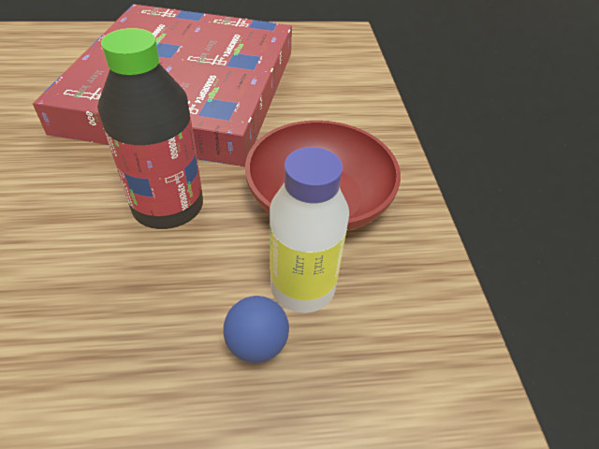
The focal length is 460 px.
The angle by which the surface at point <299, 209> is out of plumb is 24°.
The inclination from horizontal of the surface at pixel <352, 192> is 0°.
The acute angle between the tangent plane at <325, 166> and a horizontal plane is 0°.
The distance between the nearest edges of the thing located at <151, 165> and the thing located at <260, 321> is 10 cm.
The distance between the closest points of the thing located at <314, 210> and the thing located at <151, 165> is 8 cm.
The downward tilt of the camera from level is 48°.
